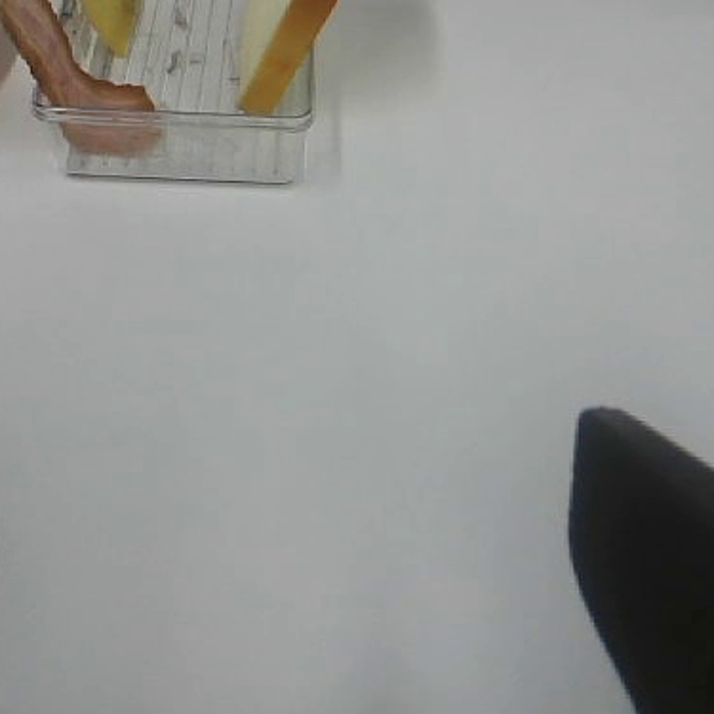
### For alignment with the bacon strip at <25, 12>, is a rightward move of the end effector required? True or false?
false

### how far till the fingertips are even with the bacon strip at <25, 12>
0.347 m or so.

